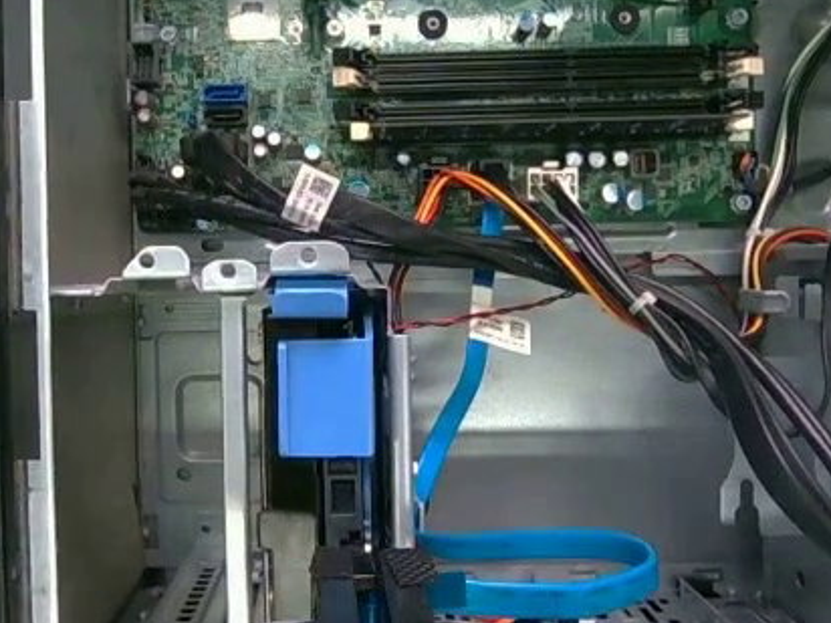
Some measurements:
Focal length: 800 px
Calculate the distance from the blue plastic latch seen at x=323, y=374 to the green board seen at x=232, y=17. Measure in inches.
7.6 in

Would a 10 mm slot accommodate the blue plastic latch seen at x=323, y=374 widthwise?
No

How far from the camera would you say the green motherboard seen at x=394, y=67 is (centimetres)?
31.0 cm

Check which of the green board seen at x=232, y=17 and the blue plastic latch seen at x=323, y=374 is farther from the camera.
The green board

